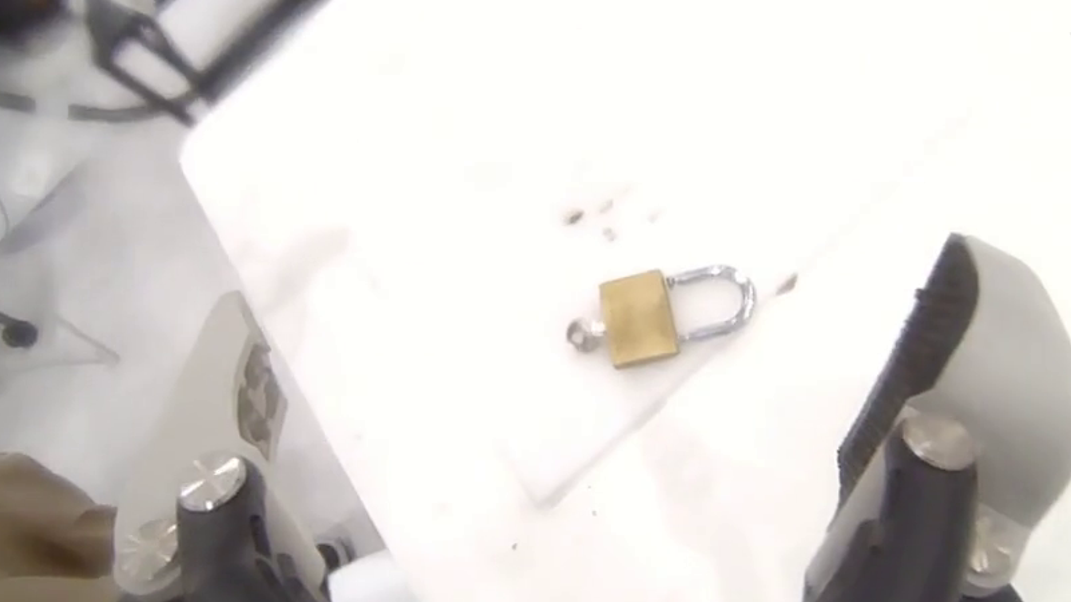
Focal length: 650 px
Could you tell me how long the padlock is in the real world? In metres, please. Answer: 0.100 m
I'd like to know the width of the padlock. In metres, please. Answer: 0.044 m
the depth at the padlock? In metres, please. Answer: 0.324 m
